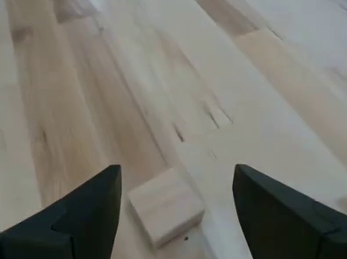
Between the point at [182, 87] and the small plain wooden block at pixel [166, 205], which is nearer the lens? Looks like the small plain wooden block at pixel [166, 205].
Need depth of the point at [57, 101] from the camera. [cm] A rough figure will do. 20 cm from the camera.
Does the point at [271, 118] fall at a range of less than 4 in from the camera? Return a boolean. false
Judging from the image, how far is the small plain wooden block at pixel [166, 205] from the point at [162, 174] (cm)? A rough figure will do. About 2 cm apart.
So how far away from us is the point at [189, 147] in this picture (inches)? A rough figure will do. About 7 in.
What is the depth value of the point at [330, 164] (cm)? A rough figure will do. Approximately 18 cm.
